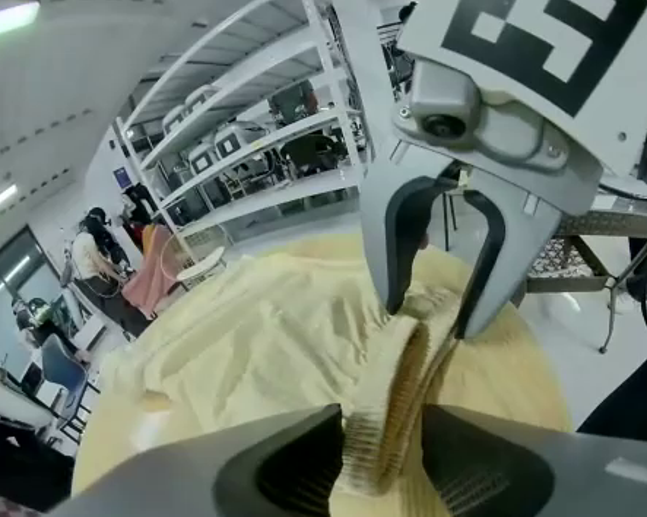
I want the one farther from the camera, pixel 298,237 or pixel 343,259. Tell me briefly.

Probably pixel 298,237.

How far off is pixel 298,237 from pixel 476,304? Tell me briefly.

Roughly 205.8 cm in a straight line.

Let me know how far beyond pixel 476,304 pixel 216,292 sits along the viewing direction. Tell me briefly.

by 25.2 cm

Please tell me the depth of pixel 235,130 as seen from the camera. Tell me briefly.

Maybe 162.3 cm.

I wonder if pixel 484,173 is further away from the camera than pixel 341,205.

No

From pixel 343,259, how far is pixel 216,292? Tell me briefly.

It's about 21.2 cm.

